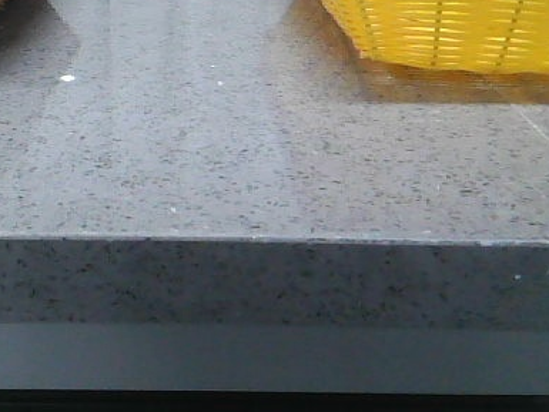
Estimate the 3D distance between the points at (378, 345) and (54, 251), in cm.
14.1
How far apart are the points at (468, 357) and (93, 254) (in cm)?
16.5
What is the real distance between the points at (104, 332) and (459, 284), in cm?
14.2
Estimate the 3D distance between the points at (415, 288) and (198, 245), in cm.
8.1
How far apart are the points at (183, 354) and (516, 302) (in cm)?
13.2
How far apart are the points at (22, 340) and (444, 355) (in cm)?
17.7
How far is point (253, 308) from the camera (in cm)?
26.2
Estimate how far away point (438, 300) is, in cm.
25.9
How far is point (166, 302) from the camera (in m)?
0.26
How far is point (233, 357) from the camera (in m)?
0.30
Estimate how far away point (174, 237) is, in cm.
25.2
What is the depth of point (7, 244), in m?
0.25
